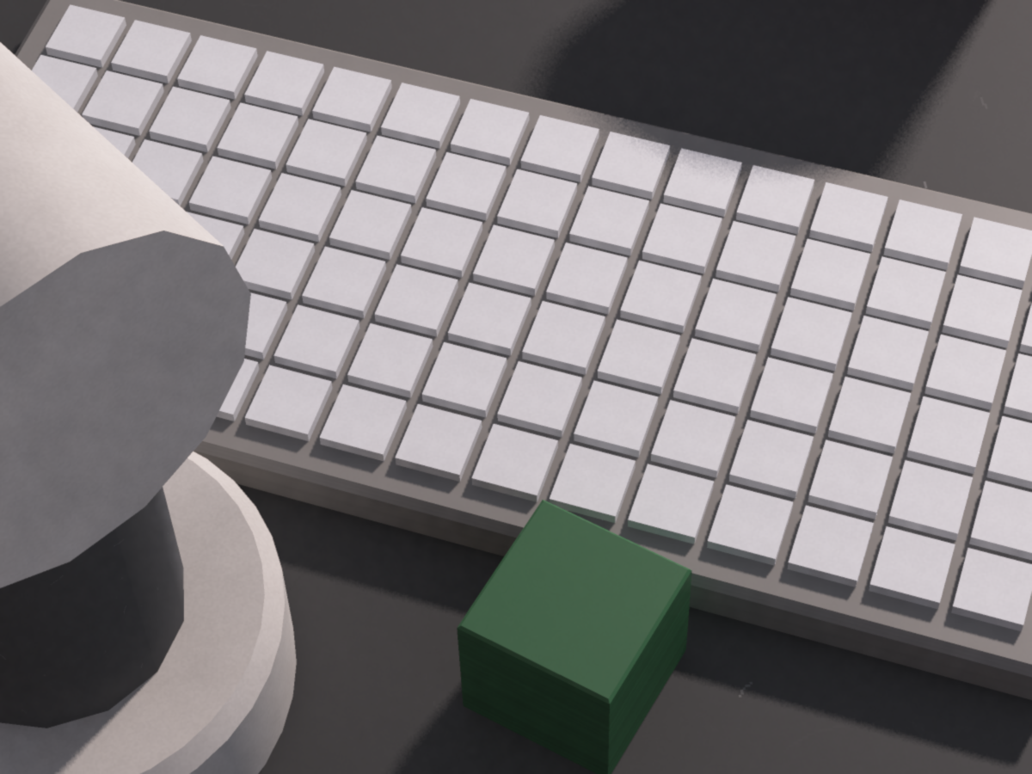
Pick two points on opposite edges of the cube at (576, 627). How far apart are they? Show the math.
Real size ≈ 5.1 cm
Edges: (522, 736), (622, 538)
Apparent size = √((622 − 522)² + (736 − 538)²) = 222 px
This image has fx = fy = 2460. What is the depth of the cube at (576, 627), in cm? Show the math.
Distance from the camera = focal length × real size / apparent size = 2460 × 5.1 / 222 = 56.5 cm
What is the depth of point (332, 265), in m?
0.611
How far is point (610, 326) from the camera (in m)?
0.602
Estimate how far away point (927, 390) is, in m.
0.588
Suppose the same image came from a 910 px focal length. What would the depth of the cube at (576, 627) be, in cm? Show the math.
Distance from the camera = focal length × real size / apparent size = 910 × 5.1 / 222 = 20.9 cm
